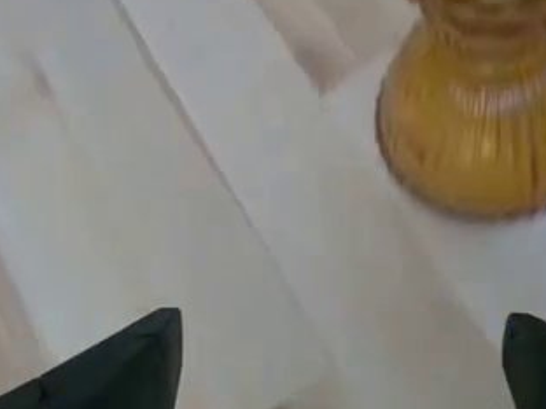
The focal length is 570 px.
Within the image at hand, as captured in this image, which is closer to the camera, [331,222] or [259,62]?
[331,222]

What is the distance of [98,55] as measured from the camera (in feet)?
0.76

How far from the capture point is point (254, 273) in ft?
0.62

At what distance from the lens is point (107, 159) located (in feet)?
0.72

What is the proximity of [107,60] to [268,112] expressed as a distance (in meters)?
0.07

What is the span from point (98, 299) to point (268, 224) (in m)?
0.07

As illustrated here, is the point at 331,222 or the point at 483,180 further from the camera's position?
the point at 331,222

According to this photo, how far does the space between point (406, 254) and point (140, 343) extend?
10.8cm

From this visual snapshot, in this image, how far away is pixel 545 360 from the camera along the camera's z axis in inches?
3.43

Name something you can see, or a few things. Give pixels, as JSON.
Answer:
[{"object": "amber holder", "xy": [492, 69]}]

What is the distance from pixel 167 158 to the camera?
0.21 metres

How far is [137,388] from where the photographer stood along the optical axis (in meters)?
0.08

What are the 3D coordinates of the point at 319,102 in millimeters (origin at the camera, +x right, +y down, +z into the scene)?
(16, -35, 196)

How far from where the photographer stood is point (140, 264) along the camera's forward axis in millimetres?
205

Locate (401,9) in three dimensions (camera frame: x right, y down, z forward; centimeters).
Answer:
(4.3, -6.5, 19.3)

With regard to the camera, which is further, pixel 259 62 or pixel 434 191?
pixel 259 62

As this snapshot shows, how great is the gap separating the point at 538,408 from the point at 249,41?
0.16m

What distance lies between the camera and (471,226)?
17.1cm
